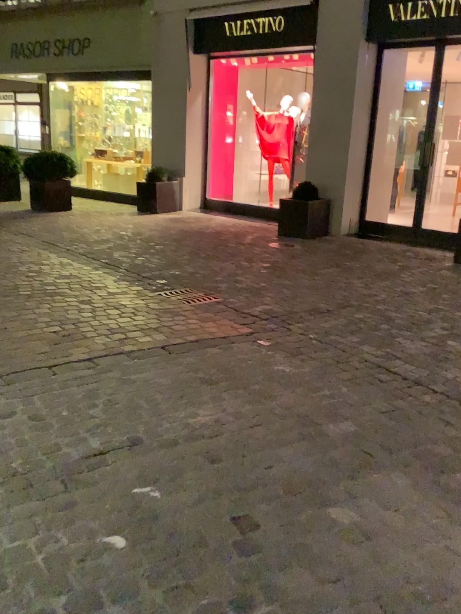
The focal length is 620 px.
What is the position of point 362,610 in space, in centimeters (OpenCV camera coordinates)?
(36, 83, 170)

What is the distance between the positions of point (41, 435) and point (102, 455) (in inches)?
13.2

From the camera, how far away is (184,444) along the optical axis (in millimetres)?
2588

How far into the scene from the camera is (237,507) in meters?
2.15

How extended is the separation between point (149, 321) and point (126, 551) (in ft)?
8.21

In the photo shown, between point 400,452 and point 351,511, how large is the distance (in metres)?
0.56

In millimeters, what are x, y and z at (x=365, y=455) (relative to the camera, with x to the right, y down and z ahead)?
(561, 617, 2571)

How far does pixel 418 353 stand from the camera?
12.9 ft

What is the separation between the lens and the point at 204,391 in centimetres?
314

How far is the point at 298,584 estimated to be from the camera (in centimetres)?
179

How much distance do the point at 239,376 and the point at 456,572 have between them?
5.46 ft

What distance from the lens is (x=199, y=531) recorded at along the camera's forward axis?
201 centimetres

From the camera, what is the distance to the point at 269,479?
2.34 metres

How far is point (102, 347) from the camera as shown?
373 cm

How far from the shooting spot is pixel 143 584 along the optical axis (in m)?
1.76

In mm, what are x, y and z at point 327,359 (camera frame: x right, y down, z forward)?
(585, 315, 3727)
